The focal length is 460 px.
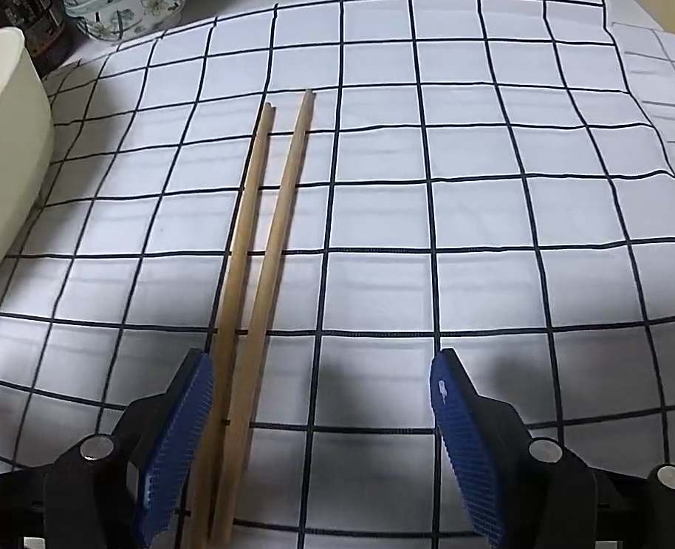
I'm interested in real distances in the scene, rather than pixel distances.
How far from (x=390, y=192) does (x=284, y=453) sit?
0.126 metres

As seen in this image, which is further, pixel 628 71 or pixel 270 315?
pixel 628 71

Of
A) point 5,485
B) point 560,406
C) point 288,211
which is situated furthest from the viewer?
point 288,211

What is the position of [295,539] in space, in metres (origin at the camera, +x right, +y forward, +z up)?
(-0.014, 0.142, -0.094)

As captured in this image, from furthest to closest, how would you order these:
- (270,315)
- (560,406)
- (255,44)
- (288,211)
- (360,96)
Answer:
(255,44) > (360,96) > (288,211) > (270,315) > (560,406)

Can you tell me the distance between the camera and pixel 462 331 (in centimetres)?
17.5

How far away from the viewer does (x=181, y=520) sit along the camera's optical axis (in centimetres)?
14.8

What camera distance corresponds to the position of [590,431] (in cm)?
14.6

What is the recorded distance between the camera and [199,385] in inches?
4.24

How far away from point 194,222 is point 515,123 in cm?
17.8

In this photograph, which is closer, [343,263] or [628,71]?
[343,263]

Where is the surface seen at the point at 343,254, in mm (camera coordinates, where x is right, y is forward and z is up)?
(3, 199, 9)

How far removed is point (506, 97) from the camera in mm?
236

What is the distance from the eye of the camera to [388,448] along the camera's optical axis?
0.156m

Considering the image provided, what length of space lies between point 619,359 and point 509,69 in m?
0.184

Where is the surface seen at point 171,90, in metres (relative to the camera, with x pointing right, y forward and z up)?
(-0.113, 0.278, 0.125)

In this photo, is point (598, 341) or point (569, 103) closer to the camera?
point (598, 341)

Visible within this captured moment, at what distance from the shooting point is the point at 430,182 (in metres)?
0.212

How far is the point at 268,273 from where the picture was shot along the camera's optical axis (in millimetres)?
197

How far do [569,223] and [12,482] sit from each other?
22.0 cm

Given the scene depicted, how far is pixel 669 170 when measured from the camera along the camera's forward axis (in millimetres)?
190

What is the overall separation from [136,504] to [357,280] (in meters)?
0.137

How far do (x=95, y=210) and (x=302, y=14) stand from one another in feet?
0.613
